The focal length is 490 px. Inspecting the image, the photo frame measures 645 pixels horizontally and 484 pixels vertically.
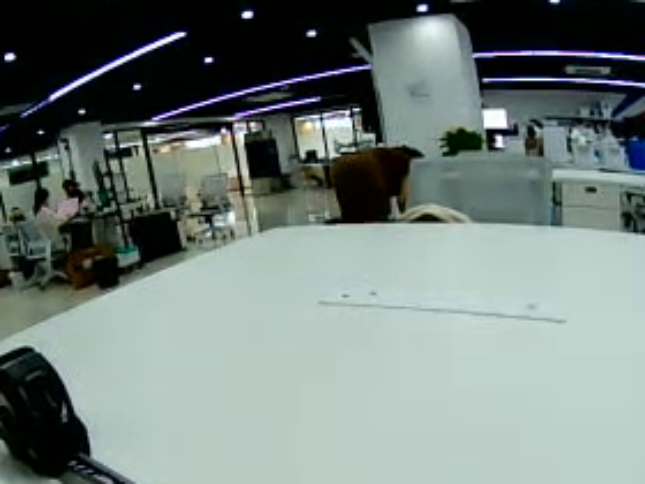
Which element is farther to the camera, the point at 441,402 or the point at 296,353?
the point at 296,353

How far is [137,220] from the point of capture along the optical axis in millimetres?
4808

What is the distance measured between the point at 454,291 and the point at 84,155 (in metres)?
5.814

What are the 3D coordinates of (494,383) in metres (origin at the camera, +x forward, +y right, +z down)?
(0.357, 0.138, 0.103)

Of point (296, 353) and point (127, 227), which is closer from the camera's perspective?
point (296, 353)

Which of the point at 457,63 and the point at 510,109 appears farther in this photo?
the point at 510,109

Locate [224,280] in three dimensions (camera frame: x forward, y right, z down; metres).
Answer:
(0.798, -0.162, 0.062)

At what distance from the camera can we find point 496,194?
126.2 cm

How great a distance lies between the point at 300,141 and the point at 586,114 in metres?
4.018

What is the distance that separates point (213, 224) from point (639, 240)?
4.560m

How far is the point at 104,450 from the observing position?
30.5cm

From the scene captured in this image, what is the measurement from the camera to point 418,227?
3.642 ft

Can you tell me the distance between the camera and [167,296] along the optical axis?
740 mm

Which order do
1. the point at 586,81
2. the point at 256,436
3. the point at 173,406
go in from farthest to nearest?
1. the point at 586,81
2. the point at 173,406
3. the point at 256,436

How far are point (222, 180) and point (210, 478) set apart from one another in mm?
5202

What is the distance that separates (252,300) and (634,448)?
50.8 centimetres

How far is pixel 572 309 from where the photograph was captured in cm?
49.9

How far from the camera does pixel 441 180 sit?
4.468ft

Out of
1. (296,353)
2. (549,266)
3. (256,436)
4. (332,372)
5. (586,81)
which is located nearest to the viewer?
(256,436)

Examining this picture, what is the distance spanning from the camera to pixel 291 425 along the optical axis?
12.73 inches

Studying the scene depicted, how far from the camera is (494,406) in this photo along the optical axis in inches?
12.74

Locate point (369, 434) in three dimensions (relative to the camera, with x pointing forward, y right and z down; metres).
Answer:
(0.304, 0.034, 0.125)

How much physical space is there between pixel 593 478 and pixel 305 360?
0.275m
